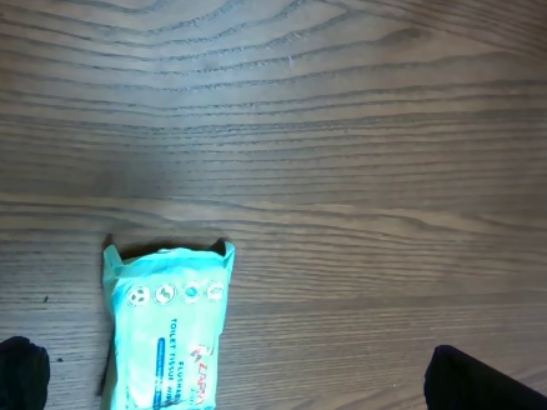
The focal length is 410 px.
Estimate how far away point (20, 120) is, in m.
0.200
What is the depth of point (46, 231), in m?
0.221
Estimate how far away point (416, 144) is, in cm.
28.4
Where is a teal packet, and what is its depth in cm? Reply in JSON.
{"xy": [165, 286], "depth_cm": 23.1}
